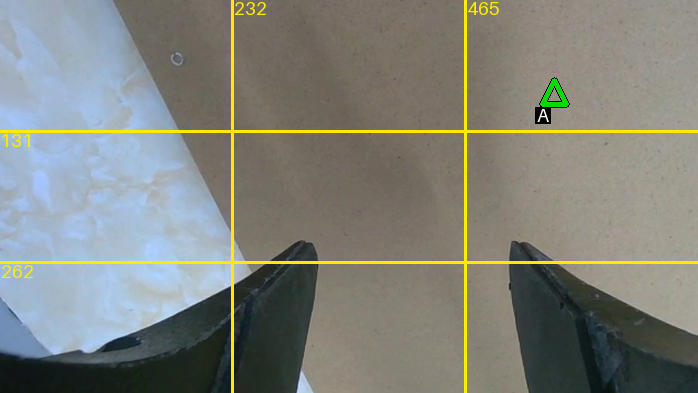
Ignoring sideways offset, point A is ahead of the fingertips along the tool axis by 6 centimetres.
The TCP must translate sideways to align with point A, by 5 centimetres right.
